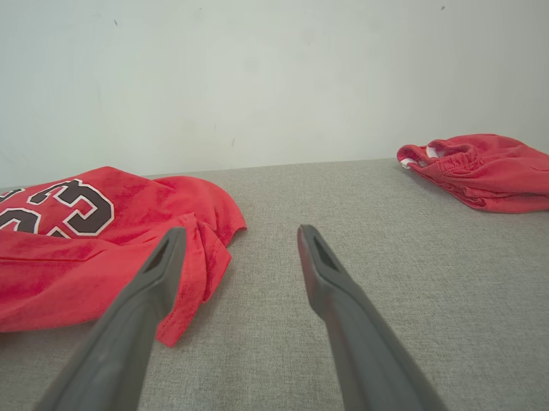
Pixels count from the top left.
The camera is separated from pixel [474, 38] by 51.3 centimetres.
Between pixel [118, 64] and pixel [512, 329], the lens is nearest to pixel [512, 329].
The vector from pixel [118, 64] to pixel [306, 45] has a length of 37.0 centimetres.
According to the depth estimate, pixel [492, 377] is 15.4 centimetres from the camera.
